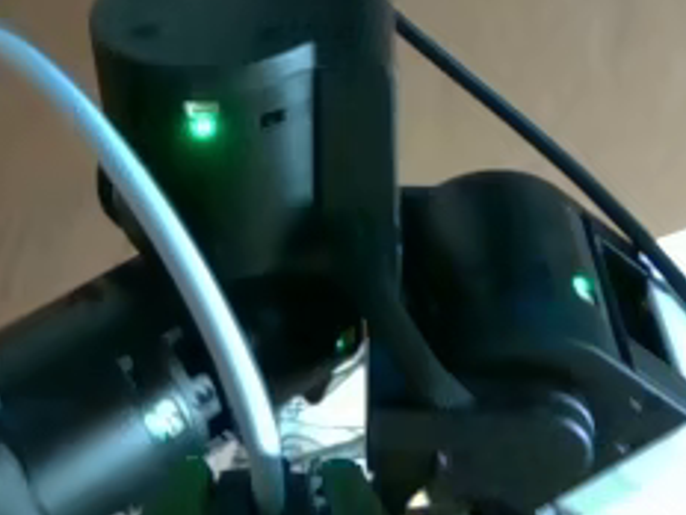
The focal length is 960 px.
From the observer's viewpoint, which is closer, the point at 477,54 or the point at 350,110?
the point at 350,110

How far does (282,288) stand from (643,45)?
703 mm

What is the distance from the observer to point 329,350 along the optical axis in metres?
0.254

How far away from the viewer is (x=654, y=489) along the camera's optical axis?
26.9cm

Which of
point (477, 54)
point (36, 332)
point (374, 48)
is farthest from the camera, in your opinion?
point (477, 54)

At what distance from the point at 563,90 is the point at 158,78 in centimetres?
73.7

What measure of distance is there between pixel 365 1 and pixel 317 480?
14.1 centimetres

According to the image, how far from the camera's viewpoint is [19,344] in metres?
0.227

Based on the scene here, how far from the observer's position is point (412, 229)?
270 millimetres

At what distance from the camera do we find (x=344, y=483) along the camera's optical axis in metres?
0.087

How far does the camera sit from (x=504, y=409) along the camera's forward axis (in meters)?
0.229

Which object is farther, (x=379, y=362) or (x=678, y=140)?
(x=678, y=140)

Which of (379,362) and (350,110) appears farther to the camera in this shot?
(379,362)

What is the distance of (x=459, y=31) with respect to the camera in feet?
2.844

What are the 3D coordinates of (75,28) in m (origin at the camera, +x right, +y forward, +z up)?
(-0.242, 0.838, 0.207)

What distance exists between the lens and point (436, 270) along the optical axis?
9.95 inches

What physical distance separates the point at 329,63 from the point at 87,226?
59.8cm

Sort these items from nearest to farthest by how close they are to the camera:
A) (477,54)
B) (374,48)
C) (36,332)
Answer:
(374,48), (36,332), (477,54)

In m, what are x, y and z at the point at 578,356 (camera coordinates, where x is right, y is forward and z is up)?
(0.055, 0.233, -0.023)

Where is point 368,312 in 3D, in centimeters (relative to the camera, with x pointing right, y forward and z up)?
(0.5, 23.0, -1.2)

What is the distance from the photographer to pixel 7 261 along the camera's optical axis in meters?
0.648

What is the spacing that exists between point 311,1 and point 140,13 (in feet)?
0.125

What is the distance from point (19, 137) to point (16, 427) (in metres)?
0.533
